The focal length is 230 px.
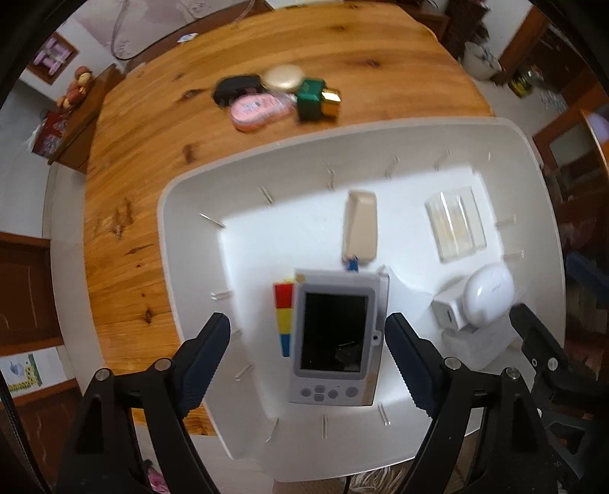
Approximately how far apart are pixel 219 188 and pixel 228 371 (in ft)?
0.472

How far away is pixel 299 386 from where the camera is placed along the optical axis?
12.5 centimetres

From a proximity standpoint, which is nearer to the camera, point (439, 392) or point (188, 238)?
point (439, 392)

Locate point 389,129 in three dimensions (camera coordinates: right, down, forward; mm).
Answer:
(55, -82, 131)

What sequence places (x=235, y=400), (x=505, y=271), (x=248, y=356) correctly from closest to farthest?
1. (x=505, y=271)
2. (x=235, y=400)
3. (x=248, y=356)

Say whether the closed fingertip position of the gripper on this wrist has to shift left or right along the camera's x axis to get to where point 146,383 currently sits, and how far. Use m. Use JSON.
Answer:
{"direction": "left", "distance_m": 0.053}

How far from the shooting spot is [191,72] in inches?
9.67

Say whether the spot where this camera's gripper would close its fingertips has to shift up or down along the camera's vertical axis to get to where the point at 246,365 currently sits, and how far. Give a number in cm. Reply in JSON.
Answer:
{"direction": "down", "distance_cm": 6.9}

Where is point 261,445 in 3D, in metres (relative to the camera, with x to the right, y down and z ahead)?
(-0.040, 0.171, 0.155)

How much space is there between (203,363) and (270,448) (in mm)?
153

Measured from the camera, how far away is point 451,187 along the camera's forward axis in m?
0.201

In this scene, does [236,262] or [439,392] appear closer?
[439,392]

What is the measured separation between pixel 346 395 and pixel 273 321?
0.102 meters

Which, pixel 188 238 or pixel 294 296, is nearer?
pixel 294 296

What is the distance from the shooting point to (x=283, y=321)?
0.154 meters

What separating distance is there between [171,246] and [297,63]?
0.273 metres

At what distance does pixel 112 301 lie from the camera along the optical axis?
0.741 ft

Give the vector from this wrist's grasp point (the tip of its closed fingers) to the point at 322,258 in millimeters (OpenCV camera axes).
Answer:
(15, -31, 76)

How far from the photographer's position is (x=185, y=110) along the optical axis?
0.779ft

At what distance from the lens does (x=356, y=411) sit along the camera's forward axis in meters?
0.191

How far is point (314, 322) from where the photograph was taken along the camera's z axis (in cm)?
12.8

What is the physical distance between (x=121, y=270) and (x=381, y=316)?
292 millimetres

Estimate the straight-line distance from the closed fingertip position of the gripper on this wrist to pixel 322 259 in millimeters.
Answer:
83

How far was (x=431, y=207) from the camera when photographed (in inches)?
7.93

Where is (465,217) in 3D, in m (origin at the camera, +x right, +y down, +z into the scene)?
(0.163, -0.037, 0.197)

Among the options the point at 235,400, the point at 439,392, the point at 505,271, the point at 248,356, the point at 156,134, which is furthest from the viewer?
the point at 156,134

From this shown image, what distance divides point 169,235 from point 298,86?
0.208 metres
